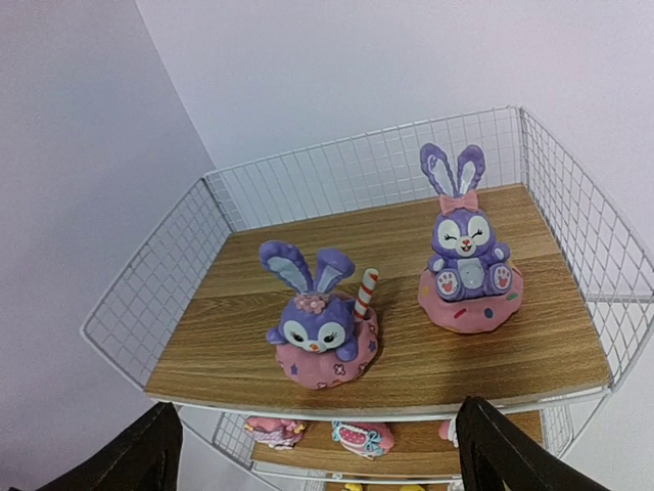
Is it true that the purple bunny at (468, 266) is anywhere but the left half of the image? yes
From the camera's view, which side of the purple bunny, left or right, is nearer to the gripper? left
